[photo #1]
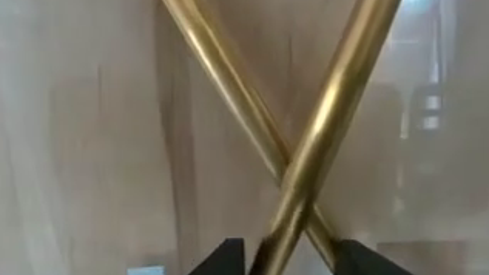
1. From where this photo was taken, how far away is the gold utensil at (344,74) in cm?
10.9 cm
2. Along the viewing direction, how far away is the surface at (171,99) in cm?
11.4 cm
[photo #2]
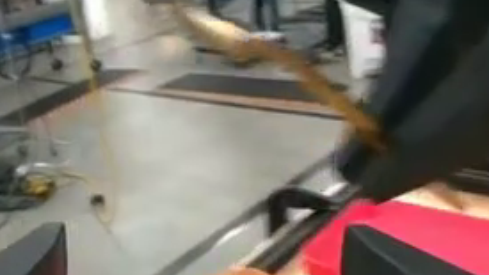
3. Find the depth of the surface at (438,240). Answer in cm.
54.2 cm
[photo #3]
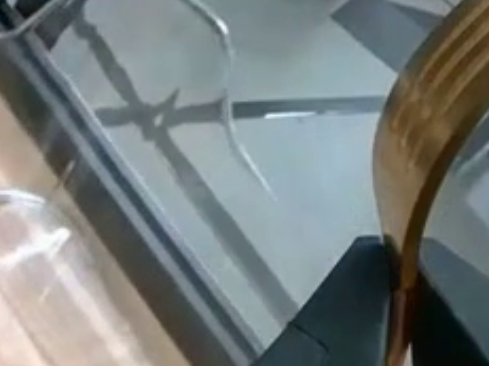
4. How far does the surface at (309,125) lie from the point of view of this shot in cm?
227.7 cm
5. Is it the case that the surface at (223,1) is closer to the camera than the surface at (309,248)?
no
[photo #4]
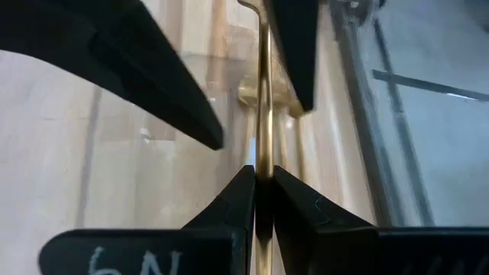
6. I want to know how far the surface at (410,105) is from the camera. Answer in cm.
158.3 cm
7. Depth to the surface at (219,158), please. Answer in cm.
21.2 cm
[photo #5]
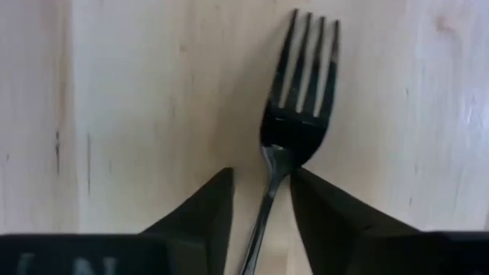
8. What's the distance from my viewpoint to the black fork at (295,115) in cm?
7.6 cm
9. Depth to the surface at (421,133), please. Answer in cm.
7.4 cm
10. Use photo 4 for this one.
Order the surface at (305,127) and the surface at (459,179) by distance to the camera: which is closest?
the surface at (305,127)
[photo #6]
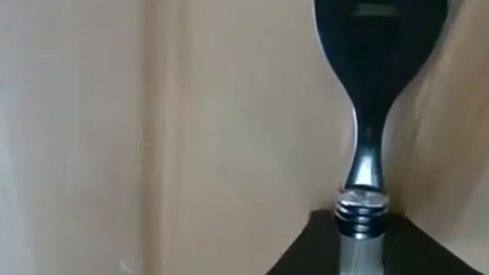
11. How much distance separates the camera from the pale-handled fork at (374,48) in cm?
8.2 cm
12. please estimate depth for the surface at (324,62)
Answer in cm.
9.0 cm
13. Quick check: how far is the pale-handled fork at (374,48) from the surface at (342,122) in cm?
1.9 cm
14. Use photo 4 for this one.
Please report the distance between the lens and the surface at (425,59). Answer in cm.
179.8 cm
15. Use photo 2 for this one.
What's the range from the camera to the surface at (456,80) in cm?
17.3 cm
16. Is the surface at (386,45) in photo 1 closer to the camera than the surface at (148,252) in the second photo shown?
yes
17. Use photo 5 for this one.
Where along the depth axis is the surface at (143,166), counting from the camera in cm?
7.2 cm
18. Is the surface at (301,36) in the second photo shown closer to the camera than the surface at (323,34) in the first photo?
no
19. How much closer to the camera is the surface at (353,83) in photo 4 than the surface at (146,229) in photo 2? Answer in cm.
214.7 cm
